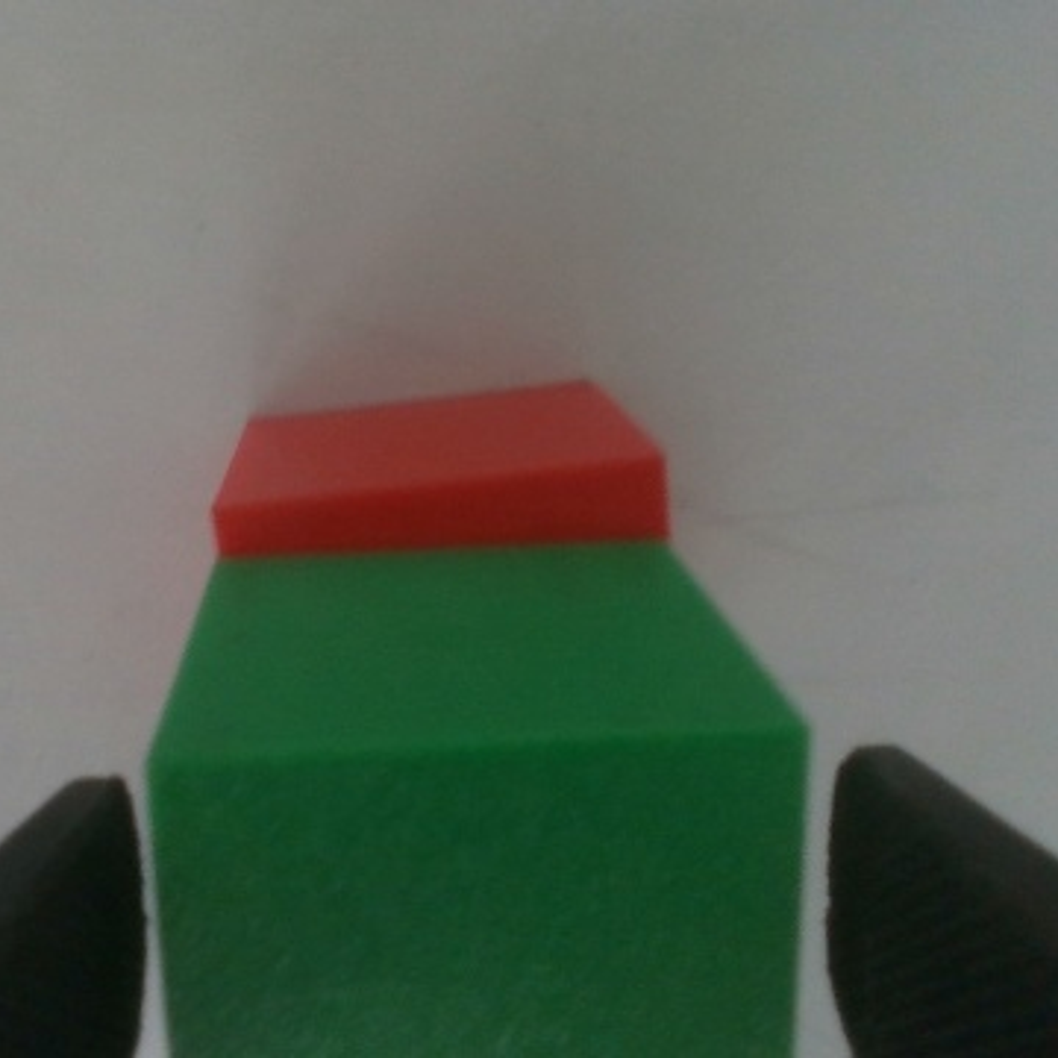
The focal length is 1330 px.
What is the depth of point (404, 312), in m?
0.19
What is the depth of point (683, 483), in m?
0.20
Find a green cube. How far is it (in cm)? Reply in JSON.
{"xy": [480, 794], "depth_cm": 9.6}
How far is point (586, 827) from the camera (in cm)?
9.8
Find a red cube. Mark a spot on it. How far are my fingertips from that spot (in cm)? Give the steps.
Where the fingertips would meet: pixel (501, 876), depth ≈ 11.9 cm
Red cube: pixel (436, 468), depth ≈ 16.0 cm
Forward = object depth − fingertip depth = 16.0 − 11.9 = 4.1 cm
Right of the fingertips ≈ -0.6 cm
Down from the fingertips ≈ -3.8 cm
Distance = √(forward² + right² + down²) = √(4.1² + (-0.6)² + (-3.8)²) = 5.6 cm
